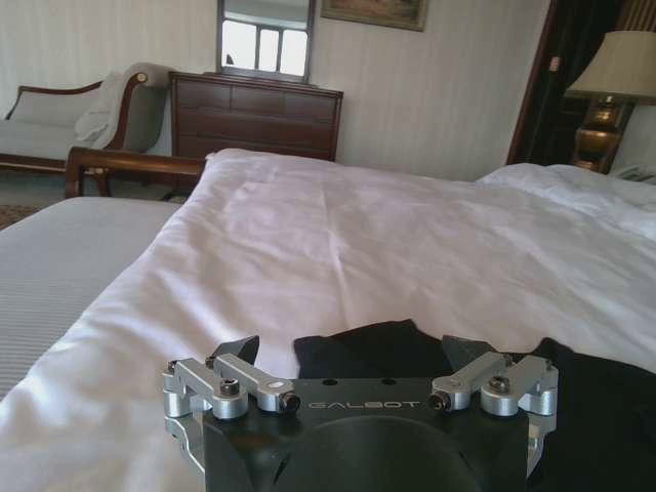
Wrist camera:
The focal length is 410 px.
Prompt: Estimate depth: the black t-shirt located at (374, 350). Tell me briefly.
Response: It's about 0.38m away.

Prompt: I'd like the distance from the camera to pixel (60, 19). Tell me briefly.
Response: Depth: 2.87m.

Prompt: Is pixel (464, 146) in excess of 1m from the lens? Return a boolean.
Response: true

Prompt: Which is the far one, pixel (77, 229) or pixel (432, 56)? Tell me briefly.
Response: Pixel (432, 56) is the more distant one.

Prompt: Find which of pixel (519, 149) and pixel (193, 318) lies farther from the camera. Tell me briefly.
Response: Pixel (519, 149) is farther.

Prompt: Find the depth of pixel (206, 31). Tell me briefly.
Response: Approximately 2.98m.

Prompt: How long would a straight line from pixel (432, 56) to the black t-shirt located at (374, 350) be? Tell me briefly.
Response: Roughly 3.33m in a straight line.

